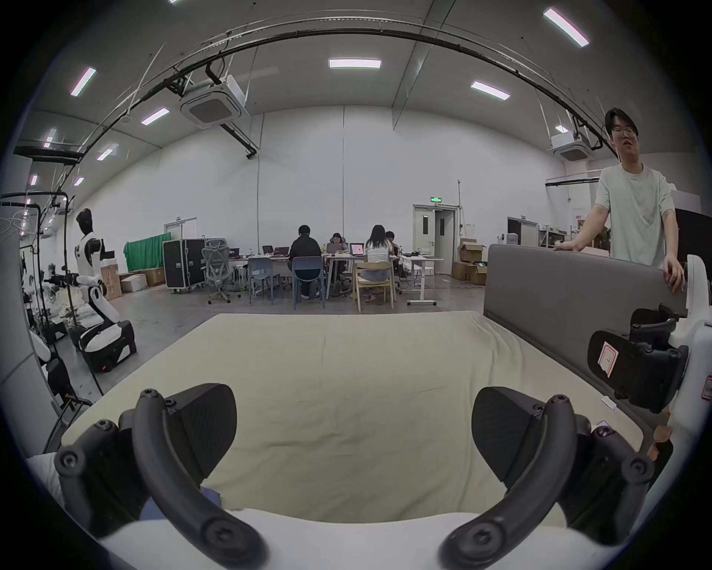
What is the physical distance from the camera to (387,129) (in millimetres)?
5326

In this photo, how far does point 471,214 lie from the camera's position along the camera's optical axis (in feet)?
19.72

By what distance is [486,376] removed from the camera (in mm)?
673

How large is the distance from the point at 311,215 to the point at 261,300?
3134 mm

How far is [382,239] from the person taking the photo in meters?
2.97

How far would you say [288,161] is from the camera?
5.38 meters

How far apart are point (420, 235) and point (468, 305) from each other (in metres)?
3.46

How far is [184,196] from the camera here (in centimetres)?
524.7

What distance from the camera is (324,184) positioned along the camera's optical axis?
559.7 centimetres

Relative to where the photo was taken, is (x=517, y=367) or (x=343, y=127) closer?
(x=517, y=367)

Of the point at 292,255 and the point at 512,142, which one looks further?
the point at 512,142

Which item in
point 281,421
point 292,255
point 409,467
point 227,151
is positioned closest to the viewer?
point 409,467

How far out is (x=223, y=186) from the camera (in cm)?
535.6

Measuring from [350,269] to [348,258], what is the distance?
1.52 meters

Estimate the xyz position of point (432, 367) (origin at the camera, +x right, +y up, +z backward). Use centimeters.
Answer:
(31.5, -33.3, -78.9)

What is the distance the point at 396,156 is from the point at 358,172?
4.285 ft

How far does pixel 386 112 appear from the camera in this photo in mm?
5198

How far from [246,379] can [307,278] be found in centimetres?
249.6

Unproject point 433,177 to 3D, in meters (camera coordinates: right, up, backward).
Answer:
(2.400, 3.364, -5.709)

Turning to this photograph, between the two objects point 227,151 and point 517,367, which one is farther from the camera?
point 227,151

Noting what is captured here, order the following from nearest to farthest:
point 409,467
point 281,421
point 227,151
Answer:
point 409,467 → point 281,421 → point 227,151

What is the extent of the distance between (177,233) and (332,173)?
579.1 centimetres

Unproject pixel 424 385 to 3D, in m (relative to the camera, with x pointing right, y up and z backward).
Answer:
(0.247, -0.359, -0.680)
